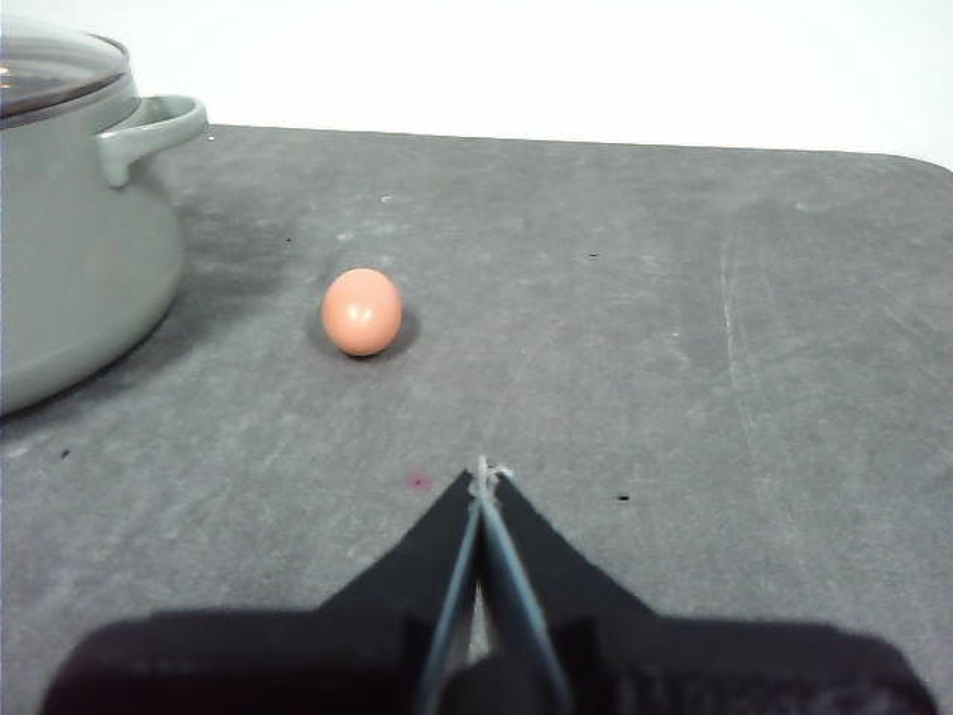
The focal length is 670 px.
Q1. Assess: does a 29 cm forward motion of the gripper leave the fingertips short of the pot @ (75, 253)?
A1. No

Q2. Please say which way the pot @ (75, 253) must be moved horizontally for it to be centred in this photo.
A2. Right

Q3. Taking the pot @ (75, 253) as the reference point, is the egg to the right or to the left in the picture?
A3. Right

